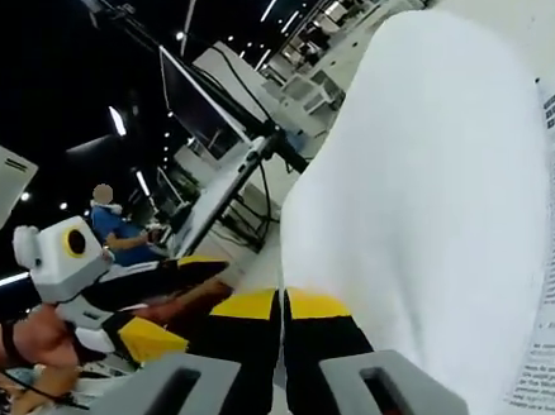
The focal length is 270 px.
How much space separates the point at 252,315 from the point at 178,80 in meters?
0.466

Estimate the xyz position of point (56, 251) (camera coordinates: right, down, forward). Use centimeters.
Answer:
(-18.6, 4.4, 16.8)

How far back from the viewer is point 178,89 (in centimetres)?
46.7

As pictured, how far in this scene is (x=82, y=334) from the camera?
141mm

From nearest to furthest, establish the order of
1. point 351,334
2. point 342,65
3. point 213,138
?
point 351,334, point 213,138, point 342,65

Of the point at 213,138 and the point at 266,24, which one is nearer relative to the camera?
the point at 213,138

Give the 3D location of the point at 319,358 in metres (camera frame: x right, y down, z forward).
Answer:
(0.012, 0.045, 0.069)

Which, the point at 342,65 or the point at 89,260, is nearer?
the point at 89,260

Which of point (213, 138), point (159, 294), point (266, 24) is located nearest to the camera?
point (159, 294)

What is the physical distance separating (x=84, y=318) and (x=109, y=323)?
0.098 feet

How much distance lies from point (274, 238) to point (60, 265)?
35.7 cm

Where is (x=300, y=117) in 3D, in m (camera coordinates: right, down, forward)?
(0.314, -1.194, 3.397)

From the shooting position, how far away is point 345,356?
2.69 inches

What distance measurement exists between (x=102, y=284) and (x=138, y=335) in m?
0.110

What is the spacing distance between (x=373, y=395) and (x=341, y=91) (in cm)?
322.5

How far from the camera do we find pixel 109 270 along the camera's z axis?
23.3 centimetres

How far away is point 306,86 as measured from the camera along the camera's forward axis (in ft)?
9.625

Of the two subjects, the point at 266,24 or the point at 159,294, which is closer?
the point at 159,294

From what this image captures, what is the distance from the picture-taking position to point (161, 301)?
0.241 metres

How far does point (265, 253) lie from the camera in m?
0.462

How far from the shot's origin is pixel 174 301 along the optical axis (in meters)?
0.249

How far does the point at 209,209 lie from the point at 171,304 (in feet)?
0.710

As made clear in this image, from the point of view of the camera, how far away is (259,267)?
44.0 centimetres
